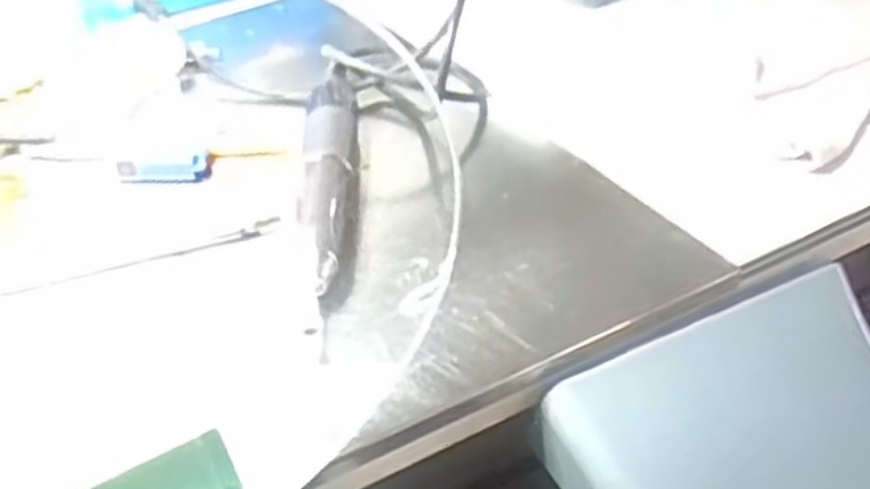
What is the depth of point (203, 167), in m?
0.455
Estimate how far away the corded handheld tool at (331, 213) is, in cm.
42.0
